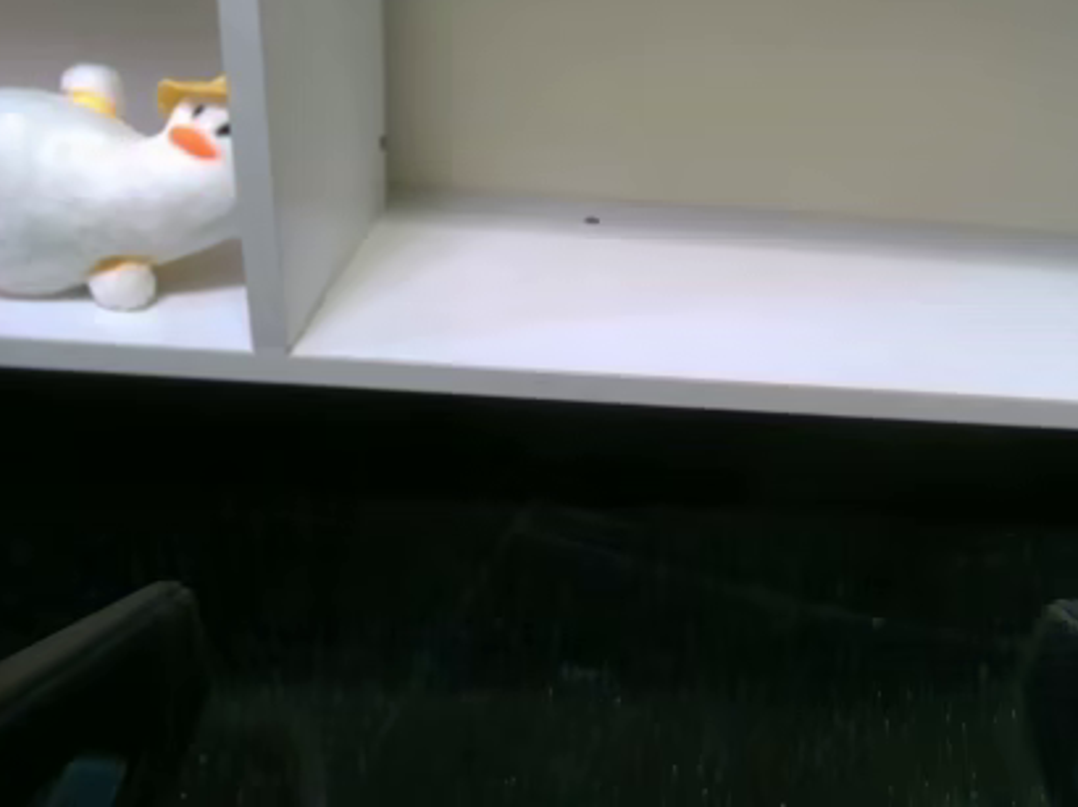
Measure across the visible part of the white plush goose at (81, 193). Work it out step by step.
Actual size ≈ 9.3 cm
Opposite edges: (68, 293), (99, 66)
Apparent size = √((99 − 68)² + (293 − 66)²) = 229 px
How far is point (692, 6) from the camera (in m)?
0.437
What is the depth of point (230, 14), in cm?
25.6
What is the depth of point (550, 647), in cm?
30.9
